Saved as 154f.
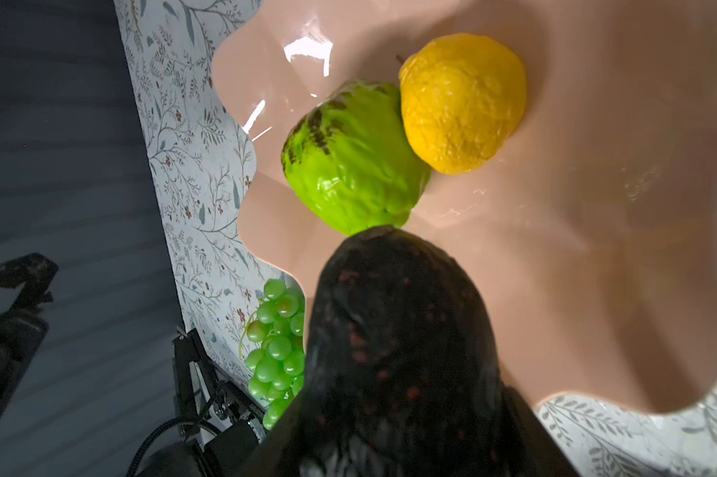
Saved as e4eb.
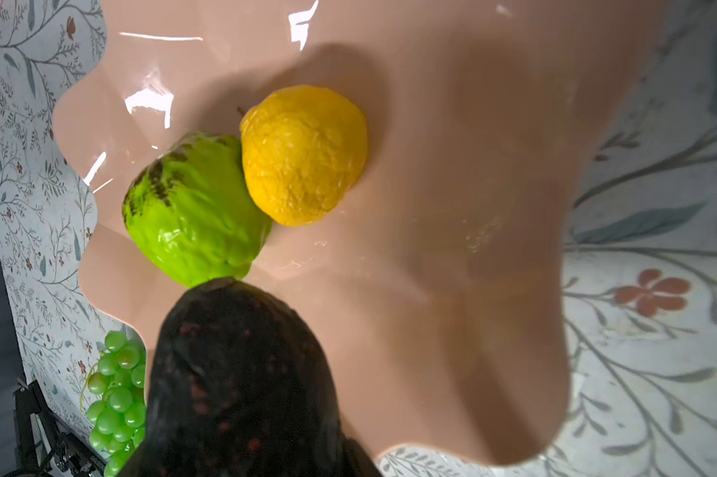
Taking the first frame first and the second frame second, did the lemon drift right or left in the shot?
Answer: left
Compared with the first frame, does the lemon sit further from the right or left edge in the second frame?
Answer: right
